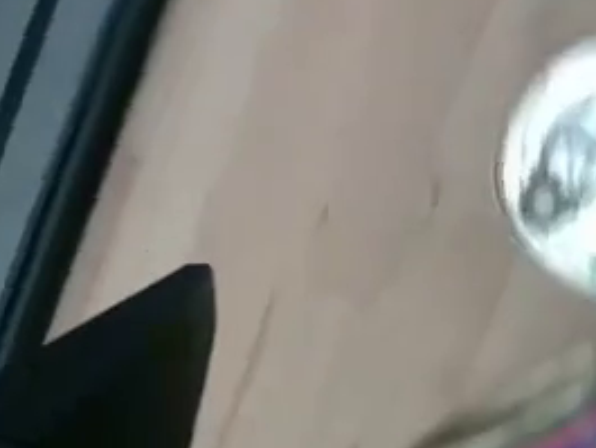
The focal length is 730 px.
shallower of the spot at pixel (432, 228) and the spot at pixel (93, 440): the spot at pixel (93, 440)
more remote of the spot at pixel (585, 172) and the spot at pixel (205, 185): the spot at pixel (205, 185)
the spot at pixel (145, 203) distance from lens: 361 mm
